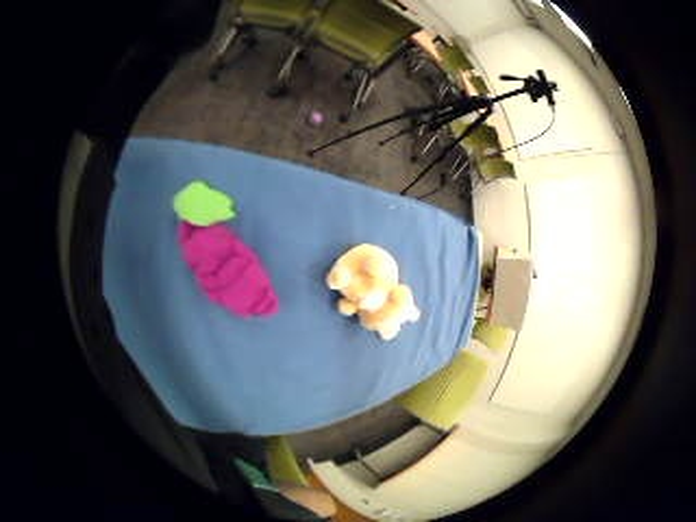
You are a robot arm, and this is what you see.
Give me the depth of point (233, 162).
0.146 m

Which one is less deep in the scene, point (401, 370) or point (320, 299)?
point (320, 299)

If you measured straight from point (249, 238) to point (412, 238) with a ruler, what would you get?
0.275 m

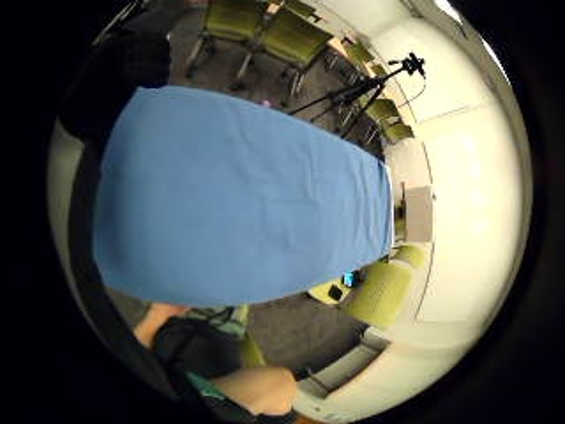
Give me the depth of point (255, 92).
1.062 m

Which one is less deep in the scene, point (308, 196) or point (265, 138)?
point (265, 138)

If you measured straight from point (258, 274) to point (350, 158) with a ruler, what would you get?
0.484 m

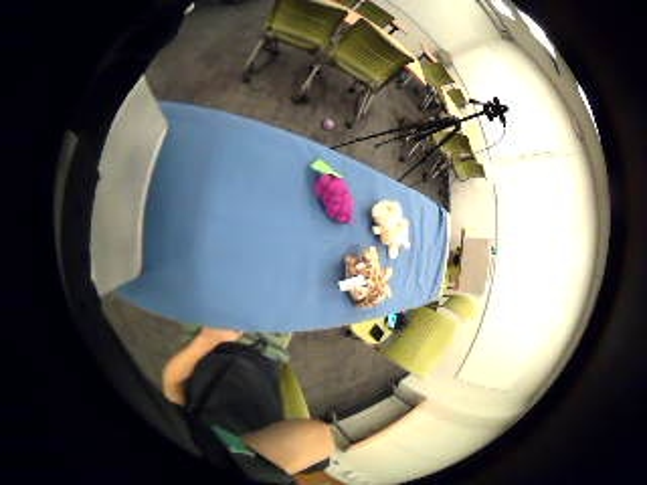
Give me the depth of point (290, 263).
0.315 m

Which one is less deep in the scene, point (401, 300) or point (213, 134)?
point (213, 134)

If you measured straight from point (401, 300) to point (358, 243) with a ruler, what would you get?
0.325 m

